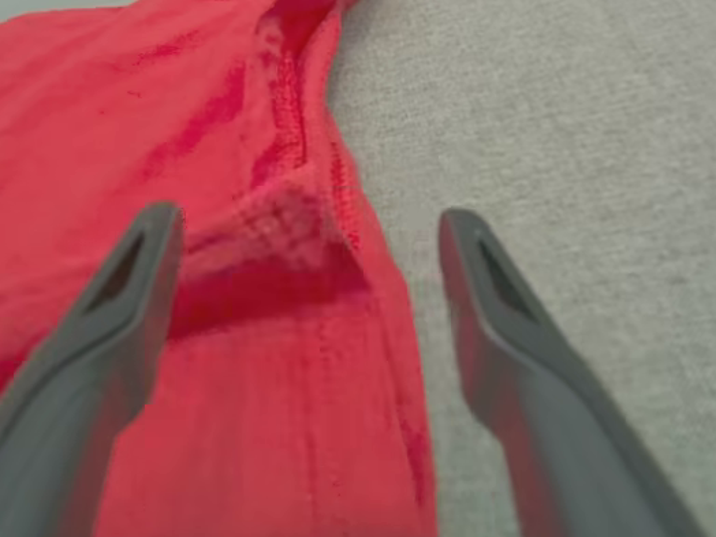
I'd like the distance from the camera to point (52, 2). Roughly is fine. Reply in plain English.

Point (52, 2) appears at a camera distance of 650 millimetres.

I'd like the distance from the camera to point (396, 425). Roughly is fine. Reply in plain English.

Point (396, 425) appears at a camera distance of 131 millimetres.

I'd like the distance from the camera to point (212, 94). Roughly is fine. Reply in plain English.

Point (212, 94) appears at a camera distance of 219 millimetres.

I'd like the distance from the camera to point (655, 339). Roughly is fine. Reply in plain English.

Point (655, 339) appears at a camera distance of 134 millimetres.

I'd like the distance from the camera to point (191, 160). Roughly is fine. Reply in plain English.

Point (191, 160) appears at a camera distance of 207 millimetres.

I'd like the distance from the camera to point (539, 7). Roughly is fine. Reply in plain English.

Point (539, 7) appears at a camera distance of 219 millimetres.

